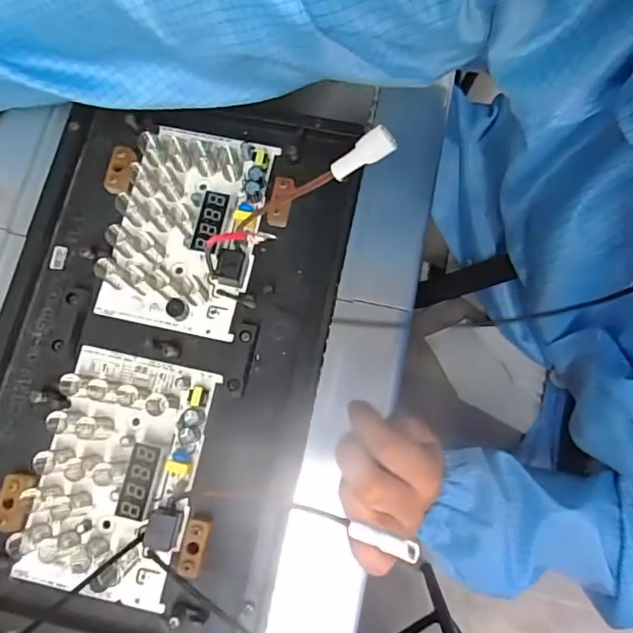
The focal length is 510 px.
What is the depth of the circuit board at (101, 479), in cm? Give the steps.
Opposite edges: (147, 358), (86, 595)
Physical size: about 14.3 cm
Apparent size = sqrt((147 - 86)^2 + (595 - 358)^2) = 245 px
Depth = focal length * physical size / apparent size = 510 * 14.3 / 245 = 29.8 cm
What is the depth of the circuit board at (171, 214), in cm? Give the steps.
Opposite edges: (198, 132), (156, 327)
Physical size: about 12.9 cm
Apparent size = sqrt((198 - 156)^2 + (327 - 132)^2) = 199 px
Depth = focal length * physical size / apparent size = 510 * 12.9 / 199 = 33.1 cm
